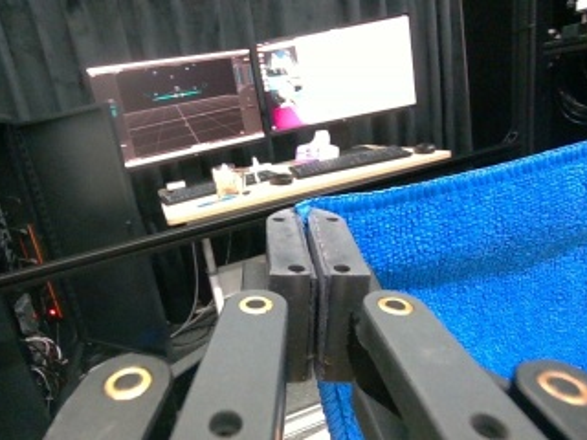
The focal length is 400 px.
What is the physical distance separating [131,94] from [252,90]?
0.460 metres

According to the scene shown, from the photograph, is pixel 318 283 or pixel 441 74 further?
pixel 441 74

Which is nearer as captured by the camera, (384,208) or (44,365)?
(384,208)

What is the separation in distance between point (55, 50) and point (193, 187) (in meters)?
0.877

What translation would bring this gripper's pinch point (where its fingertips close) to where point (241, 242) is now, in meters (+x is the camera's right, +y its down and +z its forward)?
(-0.268, 0.108, 1.890)

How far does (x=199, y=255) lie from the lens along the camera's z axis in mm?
1924

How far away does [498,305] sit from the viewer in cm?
18.1

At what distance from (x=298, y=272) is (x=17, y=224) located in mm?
1862

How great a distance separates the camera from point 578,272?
191 mm

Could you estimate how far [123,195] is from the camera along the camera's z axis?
133.4 centimetres

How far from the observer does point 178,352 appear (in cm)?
175.5

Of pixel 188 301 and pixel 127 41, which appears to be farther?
pixel 188 301

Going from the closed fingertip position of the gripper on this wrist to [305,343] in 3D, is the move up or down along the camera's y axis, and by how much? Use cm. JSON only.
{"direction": "down", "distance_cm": 1.8}

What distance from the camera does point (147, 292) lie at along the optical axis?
1439mm

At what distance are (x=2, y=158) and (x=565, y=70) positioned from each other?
202.1 centimetres

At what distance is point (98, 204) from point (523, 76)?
1498 millimetres

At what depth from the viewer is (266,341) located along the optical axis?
62 millimetres

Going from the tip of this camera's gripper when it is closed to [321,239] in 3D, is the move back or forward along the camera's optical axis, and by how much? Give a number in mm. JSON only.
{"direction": "back", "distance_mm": 18}

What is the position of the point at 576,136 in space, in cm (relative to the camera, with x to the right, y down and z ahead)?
(89.5, -26.5, 132.8)

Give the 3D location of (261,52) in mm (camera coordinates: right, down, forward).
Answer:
(-126, -648, 1530)

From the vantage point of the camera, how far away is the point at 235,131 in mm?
1542

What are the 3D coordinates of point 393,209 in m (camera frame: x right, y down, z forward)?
(0.039, -0.004, 0.160)

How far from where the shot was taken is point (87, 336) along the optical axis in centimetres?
172.6

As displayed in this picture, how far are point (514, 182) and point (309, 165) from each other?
1300 mm

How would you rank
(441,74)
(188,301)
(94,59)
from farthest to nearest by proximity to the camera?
1. (441,74)
2. (188,301)
3. (94,59)

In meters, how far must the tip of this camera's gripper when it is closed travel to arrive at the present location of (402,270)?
0.068

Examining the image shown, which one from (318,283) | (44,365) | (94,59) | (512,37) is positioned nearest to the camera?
(318,283)
